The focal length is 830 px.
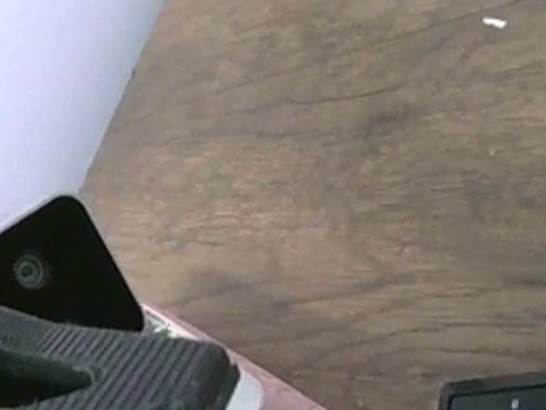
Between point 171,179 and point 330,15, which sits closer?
point 330,15

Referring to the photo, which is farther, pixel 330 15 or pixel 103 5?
pixel 103 5

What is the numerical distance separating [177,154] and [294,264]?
189mm

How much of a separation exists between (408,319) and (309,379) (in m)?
0.054

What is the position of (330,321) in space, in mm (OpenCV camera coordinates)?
(25, 52, 369)

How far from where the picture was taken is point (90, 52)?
766 mm

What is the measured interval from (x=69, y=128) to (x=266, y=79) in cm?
28.8

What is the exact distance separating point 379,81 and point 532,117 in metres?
0.106

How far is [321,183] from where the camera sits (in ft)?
1.397

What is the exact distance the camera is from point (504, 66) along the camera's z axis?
14.56 inches

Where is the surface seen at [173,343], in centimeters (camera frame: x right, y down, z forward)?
(-1.3, 1.8, 10.6)

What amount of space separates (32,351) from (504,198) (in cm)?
25.1

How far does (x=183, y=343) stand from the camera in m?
0.105

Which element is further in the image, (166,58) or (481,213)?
(166,58)

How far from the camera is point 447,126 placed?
1.238 ft

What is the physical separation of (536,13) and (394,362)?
160 millimetres

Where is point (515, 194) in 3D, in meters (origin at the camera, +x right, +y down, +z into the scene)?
(0.091, -0.003, 0.328)

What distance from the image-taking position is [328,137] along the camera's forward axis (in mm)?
442

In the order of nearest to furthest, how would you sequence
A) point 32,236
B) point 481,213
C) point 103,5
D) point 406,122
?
point 32,236, point 481,213, point 406,122, point 103,5

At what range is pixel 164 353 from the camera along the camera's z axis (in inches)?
4.08

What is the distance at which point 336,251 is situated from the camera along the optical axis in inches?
15.33

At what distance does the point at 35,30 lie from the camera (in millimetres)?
735

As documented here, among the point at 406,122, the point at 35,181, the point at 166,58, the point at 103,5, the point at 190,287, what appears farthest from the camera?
the point at 103,5
